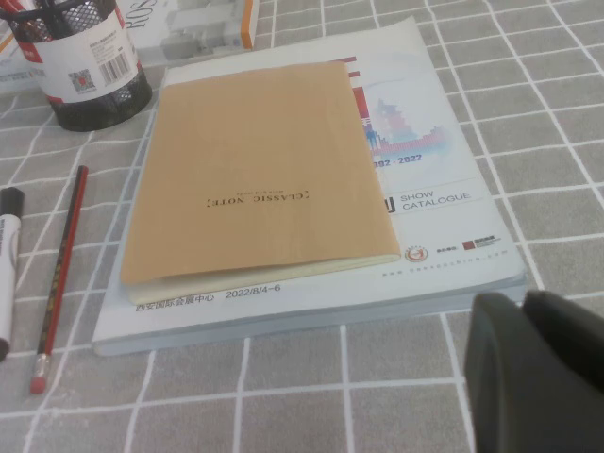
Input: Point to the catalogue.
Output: (424, 236)
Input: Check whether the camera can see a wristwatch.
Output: No.
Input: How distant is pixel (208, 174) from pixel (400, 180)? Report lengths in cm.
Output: 11.5
